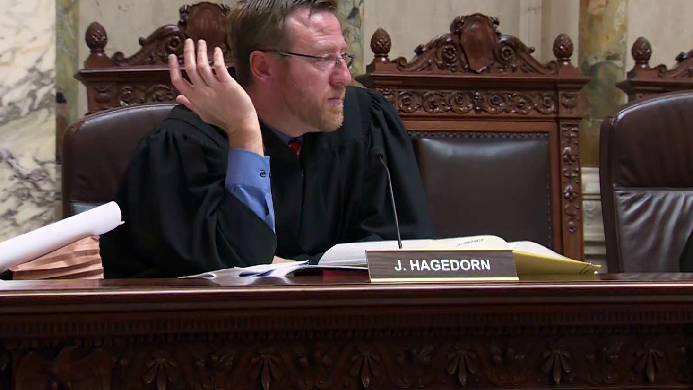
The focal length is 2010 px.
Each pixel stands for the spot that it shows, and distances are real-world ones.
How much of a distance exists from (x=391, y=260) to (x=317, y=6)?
2.27 metres

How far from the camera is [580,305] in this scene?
276 cm

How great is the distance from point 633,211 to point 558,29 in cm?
645

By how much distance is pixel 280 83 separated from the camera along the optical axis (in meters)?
5.00

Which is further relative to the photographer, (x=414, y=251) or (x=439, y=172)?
(x=439, y=172)

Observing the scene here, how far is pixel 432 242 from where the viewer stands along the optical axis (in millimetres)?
3413

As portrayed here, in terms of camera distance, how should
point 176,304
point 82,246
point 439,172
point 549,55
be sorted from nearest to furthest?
point 176,304
point 82,246
point 439,172
point 549,55

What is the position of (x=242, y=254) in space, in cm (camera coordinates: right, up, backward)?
(-22, -13, -434)

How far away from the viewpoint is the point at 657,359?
9.41 feet

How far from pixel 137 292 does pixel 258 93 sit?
8.64 ft

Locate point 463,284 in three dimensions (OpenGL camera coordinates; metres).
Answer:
(0.15, -0.12, -2.67)

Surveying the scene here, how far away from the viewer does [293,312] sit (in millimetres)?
2597

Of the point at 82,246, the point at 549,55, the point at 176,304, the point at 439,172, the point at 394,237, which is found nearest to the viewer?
the point at 176,304

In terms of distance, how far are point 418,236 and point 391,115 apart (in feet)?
1.57

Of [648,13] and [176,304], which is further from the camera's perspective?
[648,13]

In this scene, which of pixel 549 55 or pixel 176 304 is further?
pixel 549 55

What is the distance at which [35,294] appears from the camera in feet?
7.87

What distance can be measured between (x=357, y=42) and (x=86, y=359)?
8.00m

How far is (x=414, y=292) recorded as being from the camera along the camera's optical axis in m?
2.62

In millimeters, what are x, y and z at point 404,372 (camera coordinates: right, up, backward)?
(80, -242, -2737)

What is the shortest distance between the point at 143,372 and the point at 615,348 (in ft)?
2.30

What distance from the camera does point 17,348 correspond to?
2.45 metres

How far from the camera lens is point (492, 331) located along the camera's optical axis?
2783 millimetres
